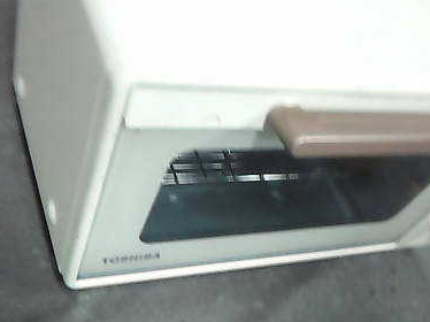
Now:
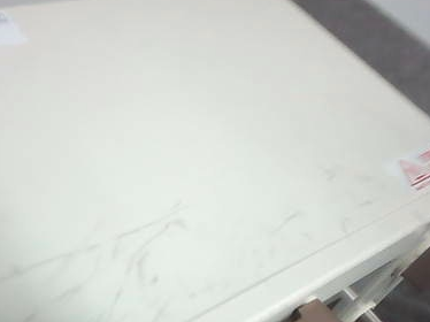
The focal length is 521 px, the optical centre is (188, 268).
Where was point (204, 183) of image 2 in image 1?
[403, 15]
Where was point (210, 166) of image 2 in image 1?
[408, 10]
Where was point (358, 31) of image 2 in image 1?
out of view
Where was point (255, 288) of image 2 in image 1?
[429, 72]
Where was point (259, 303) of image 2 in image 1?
[429, 79]
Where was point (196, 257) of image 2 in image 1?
[394, 44]
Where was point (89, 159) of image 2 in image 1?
out of view
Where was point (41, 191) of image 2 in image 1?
out of view
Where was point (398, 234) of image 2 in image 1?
out of view
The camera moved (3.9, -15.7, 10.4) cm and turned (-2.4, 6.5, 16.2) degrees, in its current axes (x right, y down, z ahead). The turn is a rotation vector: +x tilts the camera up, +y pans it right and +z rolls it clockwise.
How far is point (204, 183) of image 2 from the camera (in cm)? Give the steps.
Same point in image 1: (403, 15)
Lens distortion: small
Without the rotation = (403, 15) rotated by (2.4, -6.5, -16.2) degrees = (261, -46)
Disparity in y = -46 - 183 = -229 px
Pixels from centre = -46 - 268 = -314 px
Depth = (focal length · move down - pixels from centre · move ahead) / disparity = (521 · (-15.7) - (-314) · 10.4) / (-229) = (-8179.7 - (-3265.6)) / (-229) = -4914.1 / (-229) = 21.5 cm
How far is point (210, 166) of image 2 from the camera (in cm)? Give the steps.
Same point in image 1: (408, 10)
Lens distortion: small
Without the rotation = (408, 10) rotated by (2.4, -6.5, -16.2) degrees = (265, -52)
Disparity in y = -52 - 166 = -218 px
Pixels from centre = -52 - 268 = -320 px
Depth = (focal length · move down - pixels from centre · move ahead) / disparity = (521 · (-15.7) - (-320) · 10.4) / (-218) = (-8179.7 - (-3328)) / (-218) = -4851.7 / (-218) = 22.3 cm
